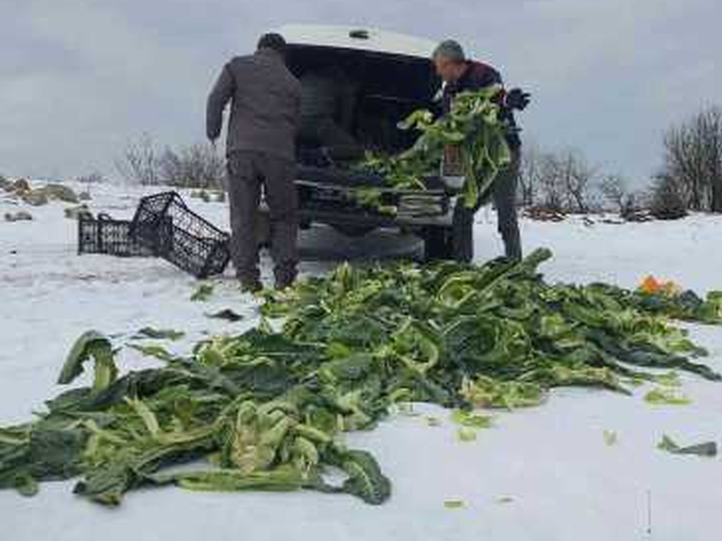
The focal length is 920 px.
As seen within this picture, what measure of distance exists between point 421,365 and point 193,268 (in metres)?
4.48

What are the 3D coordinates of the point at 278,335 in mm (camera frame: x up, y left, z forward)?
(-305, 381, 4327)

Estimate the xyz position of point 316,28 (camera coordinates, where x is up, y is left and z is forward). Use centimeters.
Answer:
(215, 39, 841)

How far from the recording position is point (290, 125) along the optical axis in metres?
7.34

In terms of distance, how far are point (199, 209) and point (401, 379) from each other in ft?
36.3

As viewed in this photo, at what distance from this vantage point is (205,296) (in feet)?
22.6

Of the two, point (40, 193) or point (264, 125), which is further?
point (40, 193)

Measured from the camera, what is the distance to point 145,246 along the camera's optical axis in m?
9.01

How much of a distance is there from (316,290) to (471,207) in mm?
2044

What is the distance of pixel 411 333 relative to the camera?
14.0ft

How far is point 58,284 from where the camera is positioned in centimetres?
779

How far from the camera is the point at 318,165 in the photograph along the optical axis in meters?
8.21

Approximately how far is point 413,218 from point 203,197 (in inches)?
355

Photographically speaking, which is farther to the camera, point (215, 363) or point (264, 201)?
point (264, 201)

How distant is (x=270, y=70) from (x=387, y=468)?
488 centimetres

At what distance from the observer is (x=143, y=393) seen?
3.41 meters

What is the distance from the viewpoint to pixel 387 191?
25.2 ft

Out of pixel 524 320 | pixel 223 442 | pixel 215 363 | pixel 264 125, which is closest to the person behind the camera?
pixel 223 442

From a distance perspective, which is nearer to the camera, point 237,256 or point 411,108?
point 237,256

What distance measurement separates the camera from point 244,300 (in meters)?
6.87

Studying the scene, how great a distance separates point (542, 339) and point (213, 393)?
6.08ft

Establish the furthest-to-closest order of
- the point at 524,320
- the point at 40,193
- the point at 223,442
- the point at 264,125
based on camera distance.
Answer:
the point at 40,193 → the point at 264,125 → the point at 524,320 → the point at 223,442

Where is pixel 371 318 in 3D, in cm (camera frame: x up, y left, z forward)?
(-24, -6, 460)
